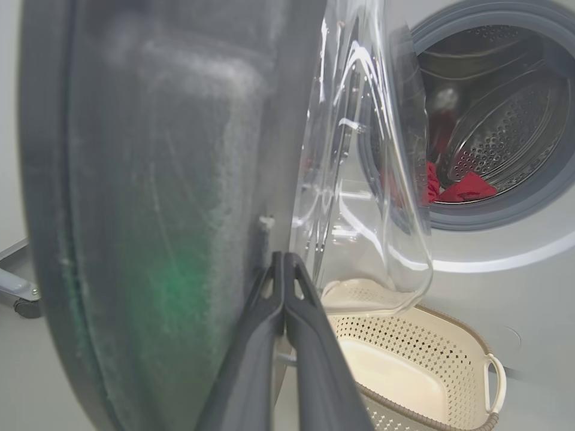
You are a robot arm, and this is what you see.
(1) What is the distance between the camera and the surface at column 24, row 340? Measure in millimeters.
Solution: 453 millimeters
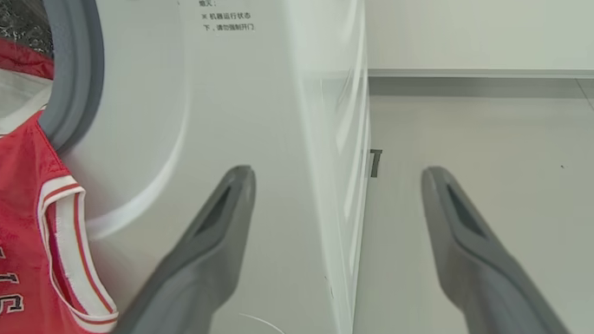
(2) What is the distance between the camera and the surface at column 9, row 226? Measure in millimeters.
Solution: 388 millimeters
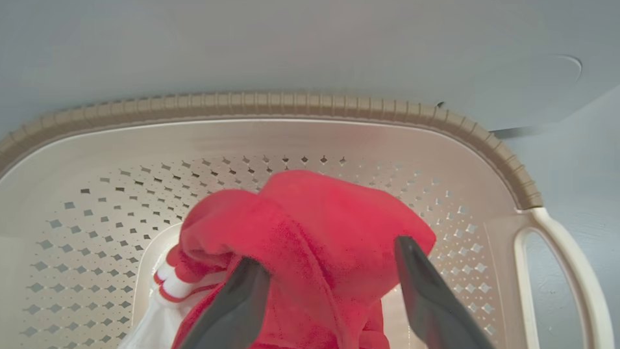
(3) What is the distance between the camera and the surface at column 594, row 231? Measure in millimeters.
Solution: 320 millimeters
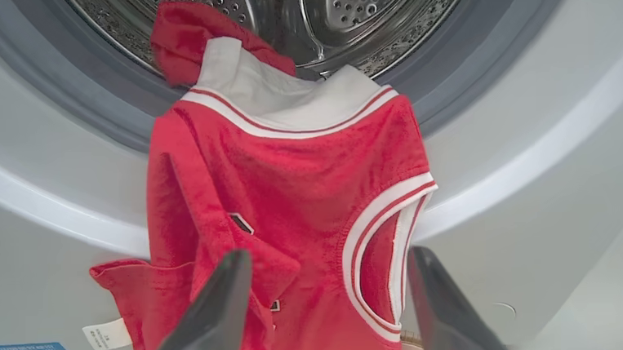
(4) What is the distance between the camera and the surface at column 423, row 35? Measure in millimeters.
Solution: 280 millimeters
